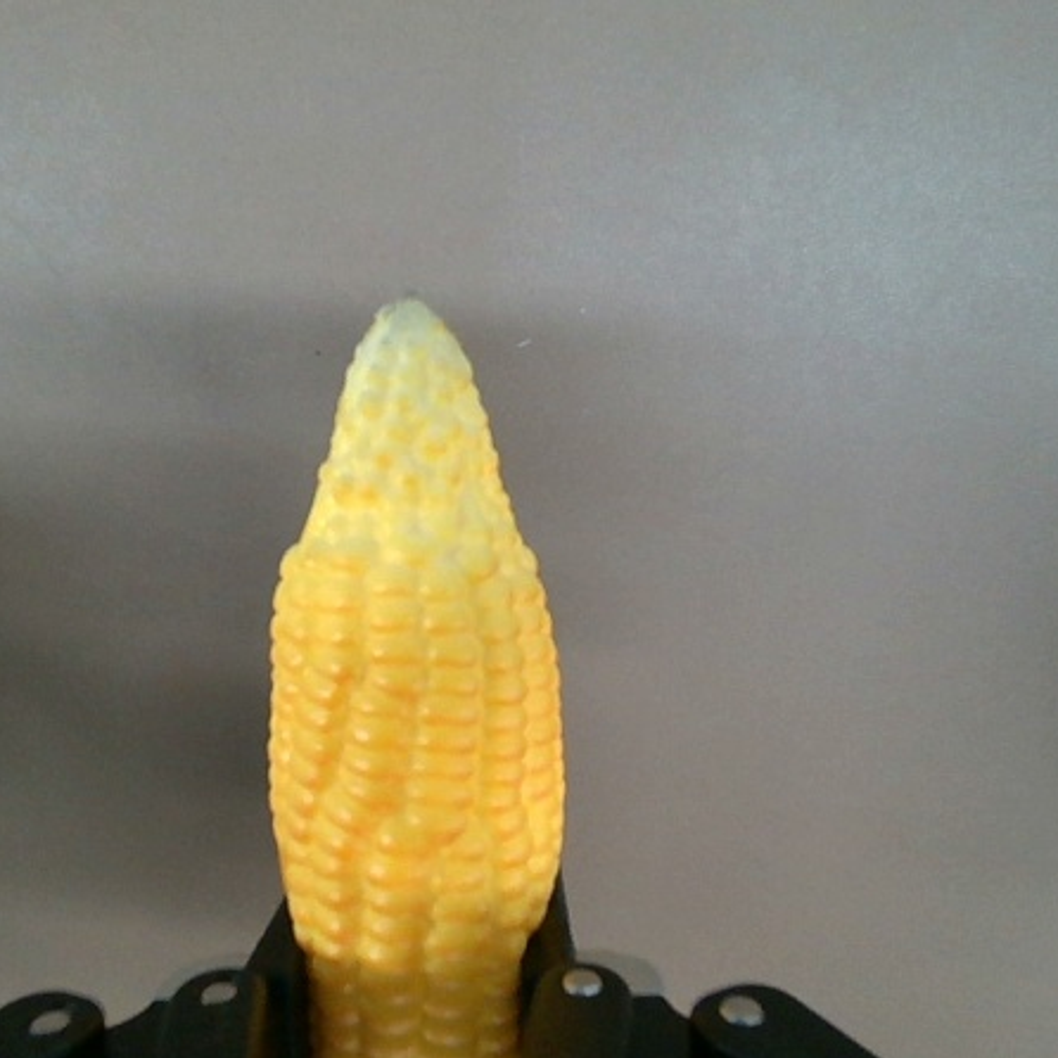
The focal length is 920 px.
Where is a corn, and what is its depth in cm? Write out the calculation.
Location: (418, 724)
Endpoints: (271, 718), (558, 718)
Size in pixels = 558 - 271 = 287 px
True size ≈ 3.9 cm
Distance = focal length * true size / size in pixels = 920 * 3.9 / 287 = 12.5 cm
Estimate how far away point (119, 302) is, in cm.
36.6
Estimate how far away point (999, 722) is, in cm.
36.0
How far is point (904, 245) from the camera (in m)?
0.318
